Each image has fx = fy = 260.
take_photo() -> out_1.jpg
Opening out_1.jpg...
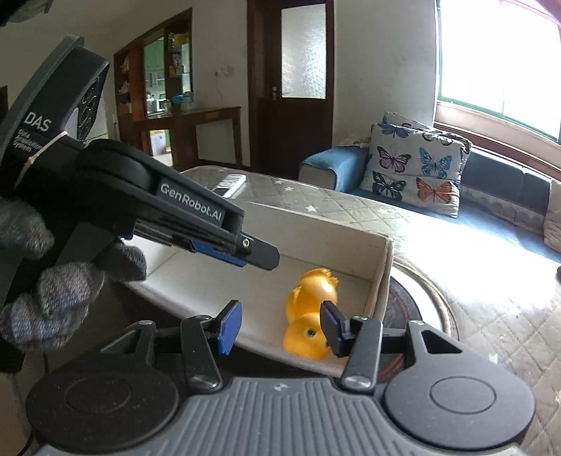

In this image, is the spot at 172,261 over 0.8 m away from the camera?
No
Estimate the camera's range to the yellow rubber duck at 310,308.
Approx. 0.23 m
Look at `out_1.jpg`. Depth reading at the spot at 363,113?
Approx. 1.72 m
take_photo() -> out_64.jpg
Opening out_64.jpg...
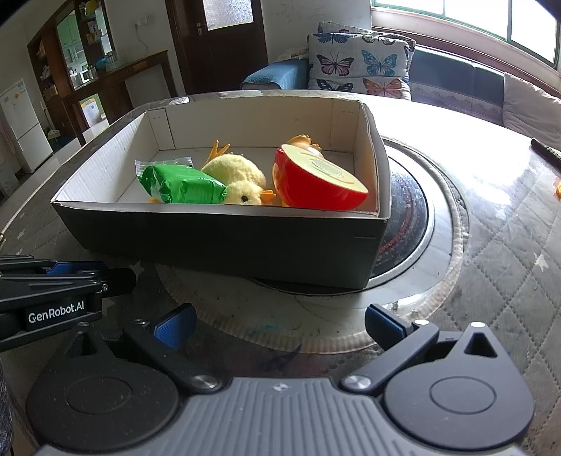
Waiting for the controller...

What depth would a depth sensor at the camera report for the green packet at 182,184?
Approx. 0.15 m
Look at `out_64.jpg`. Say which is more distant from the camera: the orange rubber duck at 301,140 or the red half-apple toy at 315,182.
The orange rubber duck
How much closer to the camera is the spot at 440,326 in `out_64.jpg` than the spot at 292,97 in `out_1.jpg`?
2.00 m
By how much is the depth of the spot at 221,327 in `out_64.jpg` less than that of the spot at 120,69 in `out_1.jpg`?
2.92 m
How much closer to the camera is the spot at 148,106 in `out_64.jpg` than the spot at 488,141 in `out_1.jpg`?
0.84 m
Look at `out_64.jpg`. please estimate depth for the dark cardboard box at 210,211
Approx. 0.14 m
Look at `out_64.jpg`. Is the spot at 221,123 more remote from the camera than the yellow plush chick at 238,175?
Yes
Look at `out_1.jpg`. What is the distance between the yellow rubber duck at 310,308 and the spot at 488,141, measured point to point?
Approx. 2.16 m
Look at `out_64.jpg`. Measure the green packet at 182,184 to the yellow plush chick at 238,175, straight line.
Approx. 0.05 m
